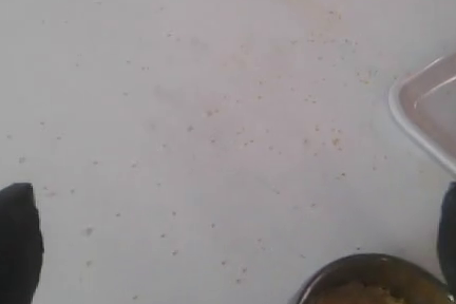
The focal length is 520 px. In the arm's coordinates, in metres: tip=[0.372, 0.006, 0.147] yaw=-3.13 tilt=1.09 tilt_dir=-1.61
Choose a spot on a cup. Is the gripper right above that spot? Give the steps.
Cup: pixel (322, 296)
Going straight down, the gripper lands: below the image
Gap right in the image ≈ 0.037 m
Gap up in the image ≈ 0.012 m
Image right, in the arm's axes = (cos(yaw), sin(yaw)) = (cos(-3.13), sin(-3.13)) = (-1.000, -0.012)
Image up, in the arm's axes = (-sin(yaw), cos(yaw)) = (0.012, -1.000)
Move = gap right × image right + gap up × image up = 0.037 × (-1.000, -0.012) + 0.012 × (0.012, -1.000) = (-0.037, -0.012) m
New position = tip + move = (0.372, 0.006) + (-0.037, -0.012) = (0.335, -0.006) m
Distance to move = √((-0.037)² + (-0.012)²) = 0.039 m
Lined up (within 0.02 m)? 0.039 ≥ 0.02, so no
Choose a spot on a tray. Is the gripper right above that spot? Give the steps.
Tray: pixel (437, 98)
Going straight down, the gripper lands: below the image
Gap right in the image ≈ 0.145 m
Gap up in the image ≈ 0.163 m
Image right, in the arm's axes = (cos(yaw), sin(yaw)) = (cos(-3.13), sin(-3.13)) = (-1.000, -0.012)
Image up, in the arm's axes = (-sin(yaw), cos(yaw)) = (0.012, -1.000)
Move = gap right × image right + gap up × image up = 0.145 × (-1.000, -0.012) + 0.163 × (0.012, -1.000) = (-0.143, -0.165) m
New position = tip + move = (0.372, 0.006) + (-0.143, -0.165) = (0.229, -0.159) m
Distance to move = √((-0.143)² + (-0.165)²) = 0.218 m
Lined up (within 0.02 m)? 0.218 ≥ 0.02, so no
